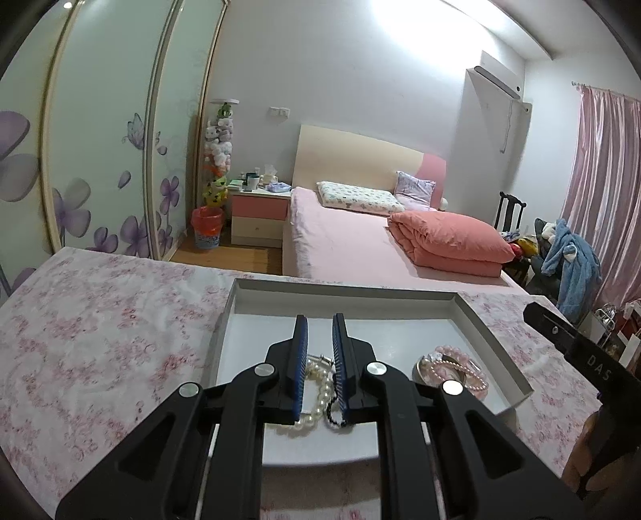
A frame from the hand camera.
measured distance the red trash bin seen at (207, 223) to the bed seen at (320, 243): 1014 mm
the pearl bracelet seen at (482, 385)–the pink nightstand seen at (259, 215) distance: 1866 mm
